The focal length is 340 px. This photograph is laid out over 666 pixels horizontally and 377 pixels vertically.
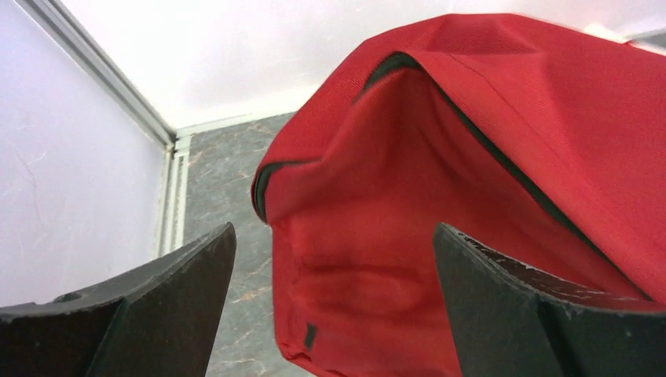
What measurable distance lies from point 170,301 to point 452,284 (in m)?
0.092

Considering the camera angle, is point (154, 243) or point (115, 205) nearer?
point (115, 205)

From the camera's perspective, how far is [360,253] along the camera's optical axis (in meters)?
0.248

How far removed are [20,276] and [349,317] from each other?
0.356 m

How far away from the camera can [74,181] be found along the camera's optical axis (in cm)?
44.7

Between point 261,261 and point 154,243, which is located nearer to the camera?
point 261,261

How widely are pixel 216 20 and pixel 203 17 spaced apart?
0.018m

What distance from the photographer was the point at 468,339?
109 mm

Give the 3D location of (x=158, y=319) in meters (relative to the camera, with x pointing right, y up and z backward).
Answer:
(-0.045, -0.032, -0.084)

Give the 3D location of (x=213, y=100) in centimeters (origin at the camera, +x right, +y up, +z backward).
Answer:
(-23.6, 16.7, -63.9)

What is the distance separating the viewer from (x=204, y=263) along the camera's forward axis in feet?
0.368

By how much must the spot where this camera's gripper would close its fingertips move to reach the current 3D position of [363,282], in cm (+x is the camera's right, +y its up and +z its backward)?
(2.1, -5.1, -10.6)

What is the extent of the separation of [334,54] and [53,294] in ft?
1.714

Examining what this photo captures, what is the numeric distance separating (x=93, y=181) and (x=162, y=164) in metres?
0.181

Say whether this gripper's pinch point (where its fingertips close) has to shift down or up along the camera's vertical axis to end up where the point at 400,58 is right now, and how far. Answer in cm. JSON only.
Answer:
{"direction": "up", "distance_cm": 7.9}

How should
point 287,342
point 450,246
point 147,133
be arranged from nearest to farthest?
point 450,246 < point 287,342 < point 147,133

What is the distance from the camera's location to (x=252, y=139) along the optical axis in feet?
2.064

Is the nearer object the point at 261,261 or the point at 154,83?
the point at 261,261

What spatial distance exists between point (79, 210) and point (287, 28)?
0.399 metres

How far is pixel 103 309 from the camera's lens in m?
0.064

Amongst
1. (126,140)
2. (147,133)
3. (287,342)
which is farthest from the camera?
(147,133)

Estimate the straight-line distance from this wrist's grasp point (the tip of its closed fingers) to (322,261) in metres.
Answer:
0.118

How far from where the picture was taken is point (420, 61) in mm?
149

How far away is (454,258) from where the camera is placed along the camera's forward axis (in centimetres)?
12.1

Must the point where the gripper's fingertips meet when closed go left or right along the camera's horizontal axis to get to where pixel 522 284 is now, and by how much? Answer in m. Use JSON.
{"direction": "right", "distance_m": 0.046}

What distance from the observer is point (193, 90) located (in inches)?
24.07

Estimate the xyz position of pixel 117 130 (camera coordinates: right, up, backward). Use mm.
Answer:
(-361, 96, -551)
